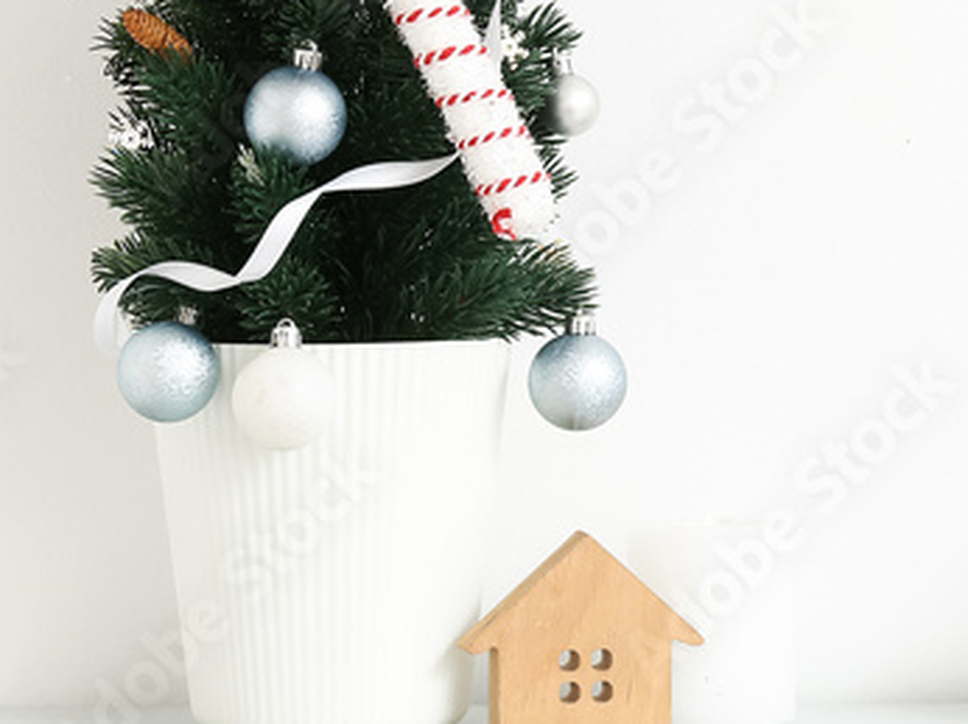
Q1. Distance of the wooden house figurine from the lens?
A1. 1.56 meters

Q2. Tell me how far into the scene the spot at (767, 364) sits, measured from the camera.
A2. 1.70 meters

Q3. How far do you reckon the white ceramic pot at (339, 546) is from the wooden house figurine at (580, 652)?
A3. 0.11 meters

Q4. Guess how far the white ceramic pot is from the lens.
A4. 1.53 meters

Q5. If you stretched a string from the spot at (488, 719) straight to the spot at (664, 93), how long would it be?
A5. 0.31 meters

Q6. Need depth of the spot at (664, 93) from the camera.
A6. 1.69 meters

